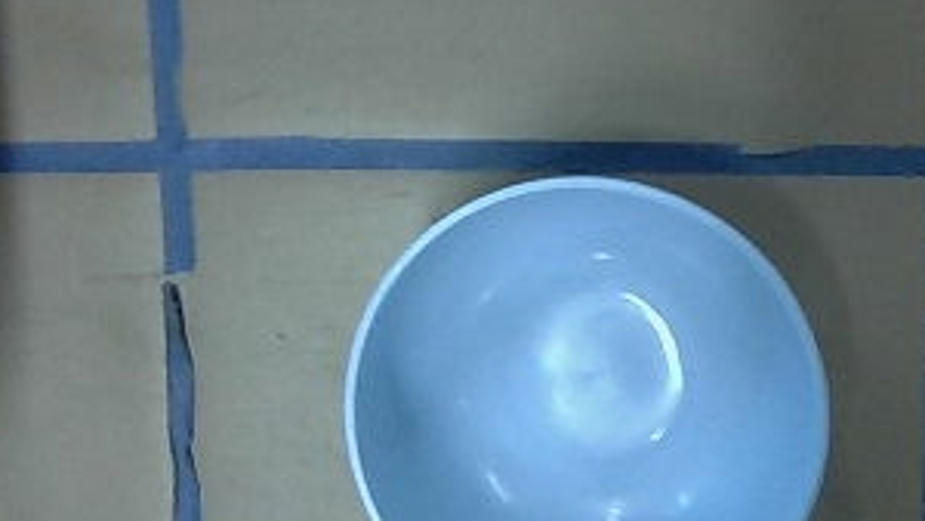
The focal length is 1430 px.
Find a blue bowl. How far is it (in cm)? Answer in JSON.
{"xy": [584, 393], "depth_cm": 45.4}
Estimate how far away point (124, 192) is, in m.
0.45
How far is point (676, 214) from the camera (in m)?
0.41
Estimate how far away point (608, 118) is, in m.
0.45
